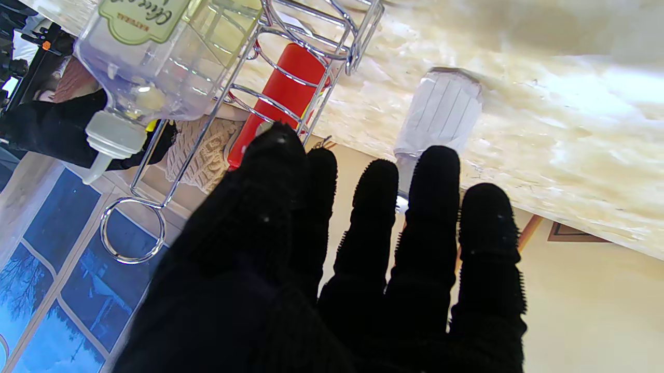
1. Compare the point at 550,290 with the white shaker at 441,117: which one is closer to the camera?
The white shaker at 441,117
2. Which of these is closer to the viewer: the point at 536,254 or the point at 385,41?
The point at 385,41
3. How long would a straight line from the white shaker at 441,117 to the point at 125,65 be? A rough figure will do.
Approximately 6 in
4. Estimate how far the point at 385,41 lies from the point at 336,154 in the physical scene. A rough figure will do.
Approximately 13 in
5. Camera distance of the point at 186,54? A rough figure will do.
Approximately 5 in
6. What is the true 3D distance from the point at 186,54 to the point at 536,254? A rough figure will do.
Approximately 18 in
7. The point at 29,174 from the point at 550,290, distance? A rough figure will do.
Approximately 49 in
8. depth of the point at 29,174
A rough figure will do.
Approximately 32 in
